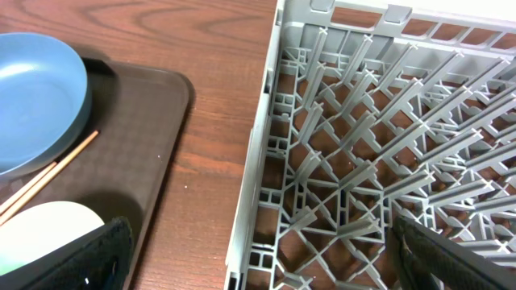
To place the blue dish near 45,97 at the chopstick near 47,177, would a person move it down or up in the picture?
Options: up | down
down
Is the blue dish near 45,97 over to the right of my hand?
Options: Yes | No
No
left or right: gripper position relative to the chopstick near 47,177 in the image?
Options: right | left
right
